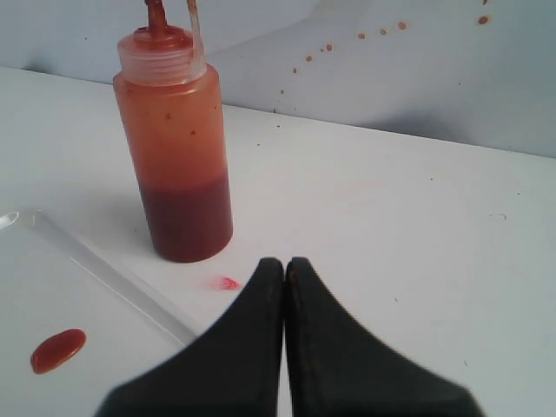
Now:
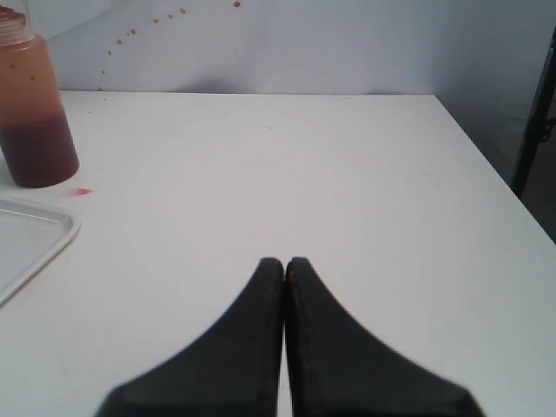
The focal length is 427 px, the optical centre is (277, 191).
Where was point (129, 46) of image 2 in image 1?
[319, 64]
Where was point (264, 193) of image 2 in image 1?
[506, 364]
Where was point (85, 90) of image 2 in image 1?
[258, 110]
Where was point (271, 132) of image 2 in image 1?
[508, 224]
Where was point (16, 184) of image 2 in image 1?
[155, 250]
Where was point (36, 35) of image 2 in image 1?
[207, 66]
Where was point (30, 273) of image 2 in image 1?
out of view
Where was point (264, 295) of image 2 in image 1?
on the gripper
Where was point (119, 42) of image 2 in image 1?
[309, 58]
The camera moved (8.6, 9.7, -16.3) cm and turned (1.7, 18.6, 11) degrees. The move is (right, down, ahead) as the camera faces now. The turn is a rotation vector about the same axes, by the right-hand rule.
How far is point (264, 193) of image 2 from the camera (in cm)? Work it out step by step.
In image 1: (506, 364)
Lens distortion: small
Without the rotation = (506, 364) rotated by (-1.7, -18.6, -11) degrees = (377, 328)
Parallax in y = 328 - 193 = 135 px
Pixels from centre = 328 - 191 = 137 px
Depth = (focal length * move down - pixels from centre * move ahead) / parallax = (427 * 9.7 - 137 * (-16.3)) / 135 = (4141.9 - (-2233.1)) / 135 = 6375 / 135 = 47.2 cm
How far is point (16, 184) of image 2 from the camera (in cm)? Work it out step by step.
In image 1: (155, 250)
Lens distortion: small
Without the rotation = (155, 250) rotated by (-1.7, -18.6, -11) degrees = (1, 314)
Parallax in y = 314 - 184 = 130 px
Pixels from centre = 314 - 191 = 123 px
Depth = (focal length * move down - pixels from centre * move ahead) / parallax = (427 * 9.7 - 123 * (-16.3)) / 130 = (4141.9 - (-2004.9)) / 130 = 6146.8 / 130 = 47.3 cm
